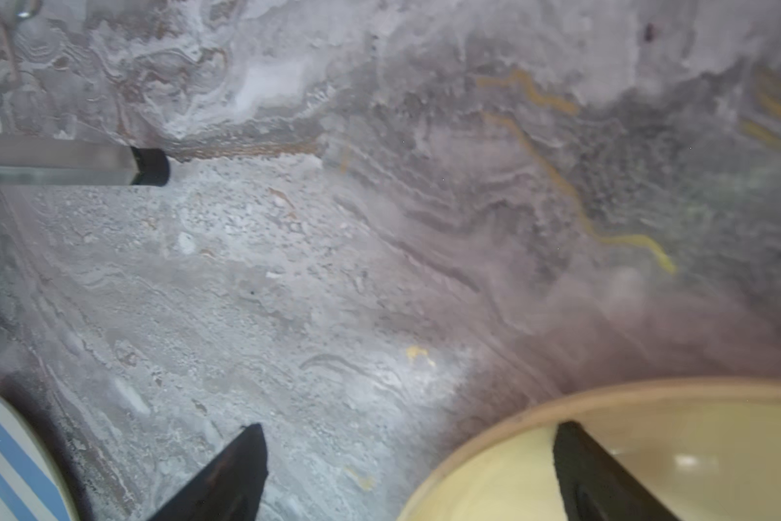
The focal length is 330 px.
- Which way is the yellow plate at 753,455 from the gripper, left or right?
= right
